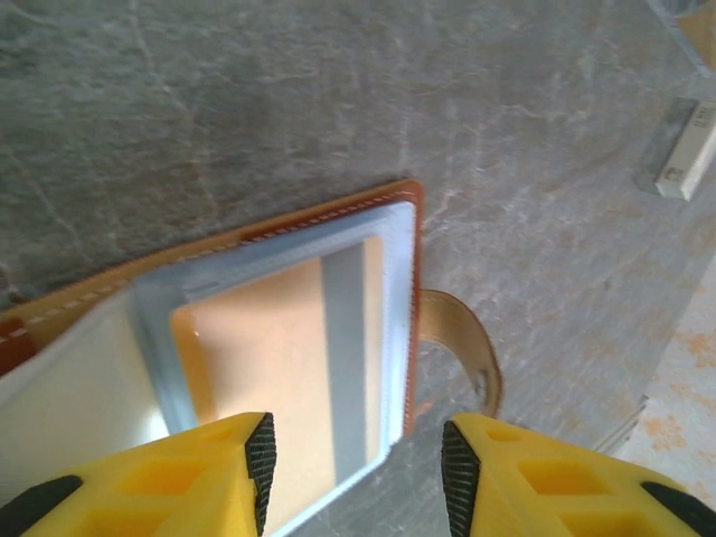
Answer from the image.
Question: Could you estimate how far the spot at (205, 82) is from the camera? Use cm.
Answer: 8.3

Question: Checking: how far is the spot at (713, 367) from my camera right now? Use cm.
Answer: 56.6

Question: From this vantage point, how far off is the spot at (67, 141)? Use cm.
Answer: 7.3

